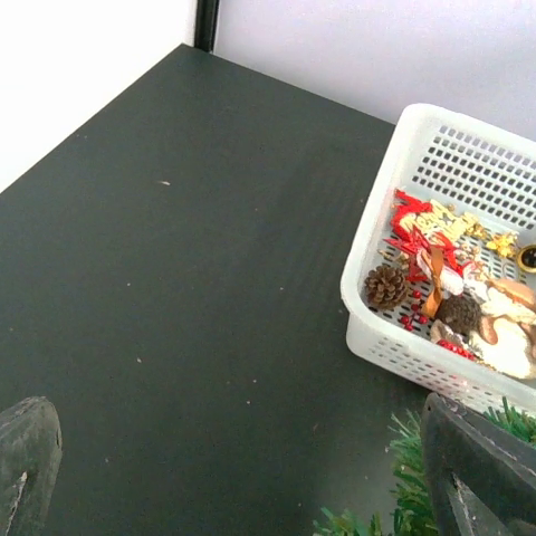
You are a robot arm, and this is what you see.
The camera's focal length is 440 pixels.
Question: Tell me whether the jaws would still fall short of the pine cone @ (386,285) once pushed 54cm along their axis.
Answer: no

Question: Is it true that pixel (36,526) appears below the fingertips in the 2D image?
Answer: yes

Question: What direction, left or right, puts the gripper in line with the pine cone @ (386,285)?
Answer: right

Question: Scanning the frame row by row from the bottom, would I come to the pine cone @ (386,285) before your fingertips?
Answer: no

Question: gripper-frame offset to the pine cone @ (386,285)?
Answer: right by 13.9cm, down by 12.8cm, forward by 31.3cm

